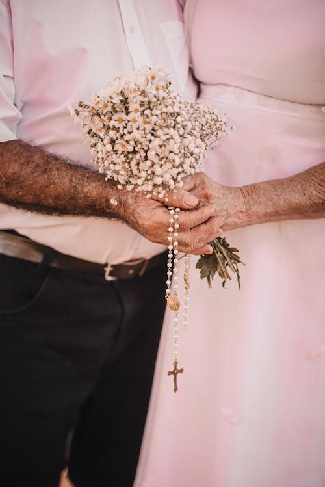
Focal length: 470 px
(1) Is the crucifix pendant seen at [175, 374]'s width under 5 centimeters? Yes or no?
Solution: yes
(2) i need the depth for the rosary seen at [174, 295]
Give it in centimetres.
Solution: 69.6
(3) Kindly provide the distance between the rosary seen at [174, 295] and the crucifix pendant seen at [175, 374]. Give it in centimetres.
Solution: 12.6
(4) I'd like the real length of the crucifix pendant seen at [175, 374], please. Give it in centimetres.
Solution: 4.8
